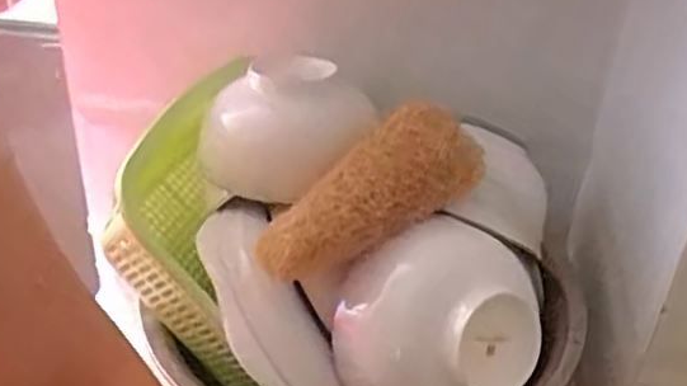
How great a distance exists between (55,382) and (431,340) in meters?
0.194

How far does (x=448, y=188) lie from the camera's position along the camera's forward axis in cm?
47.3

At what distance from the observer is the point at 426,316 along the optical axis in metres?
0.454

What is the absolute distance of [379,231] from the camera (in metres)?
0.459

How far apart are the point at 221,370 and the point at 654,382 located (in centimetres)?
26.6

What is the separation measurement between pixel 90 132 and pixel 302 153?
0.951ft

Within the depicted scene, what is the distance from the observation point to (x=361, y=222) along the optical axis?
1.485 ft

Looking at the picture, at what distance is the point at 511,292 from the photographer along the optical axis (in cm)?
45.0

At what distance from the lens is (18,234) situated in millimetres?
363

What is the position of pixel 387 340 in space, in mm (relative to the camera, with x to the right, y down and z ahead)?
(25, 84, 464)

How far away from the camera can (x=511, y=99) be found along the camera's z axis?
817 millimetres

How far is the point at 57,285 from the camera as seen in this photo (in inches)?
14.67

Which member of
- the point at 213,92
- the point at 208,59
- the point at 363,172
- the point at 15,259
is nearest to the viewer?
the point at 15,259

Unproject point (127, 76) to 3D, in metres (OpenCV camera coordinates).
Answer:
(-0.178, -0.096, 0.687)

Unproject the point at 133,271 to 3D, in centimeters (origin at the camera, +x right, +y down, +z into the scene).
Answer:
(-12.6, 4.7, 50.1)

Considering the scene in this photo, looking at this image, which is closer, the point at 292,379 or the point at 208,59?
the point at 292,379

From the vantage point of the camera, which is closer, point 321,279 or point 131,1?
point 321,279

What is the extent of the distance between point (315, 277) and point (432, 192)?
82 millimetres

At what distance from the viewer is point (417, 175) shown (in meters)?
0.469

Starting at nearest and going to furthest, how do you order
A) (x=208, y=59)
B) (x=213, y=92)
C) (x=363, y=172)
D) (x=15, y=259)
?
(x=15, y=259) < (x=363, y=172) < (x=213, y=92) < (x=208, y=59)

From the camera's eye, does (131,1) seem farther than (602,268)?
Yes

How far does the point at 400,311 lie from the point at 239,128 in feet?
0.527

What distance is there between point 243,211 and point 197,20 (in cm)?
20.6
